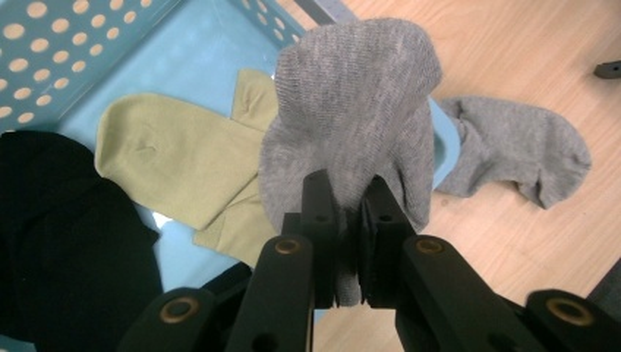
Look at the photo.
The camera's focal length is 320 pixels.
larger camera distance the blue basket at x=66, y=50 or the spot at pixel x=320, y=71 ... blue basket at x=66, y=50
larger camera distance the spot at pixel x=605, y=229 or the yellow-green sock at x=172, y=160 ... spot at pixel x=605, y=229
camera-to-black sock at x=59, y=242 distance (inches) ... 8.1
viewer distance to the spot at pixel x=126, y=63 (inches) ... 8.8
the spot at pixel x=46, y=229 depth (from camera) (inches) ... 8.0
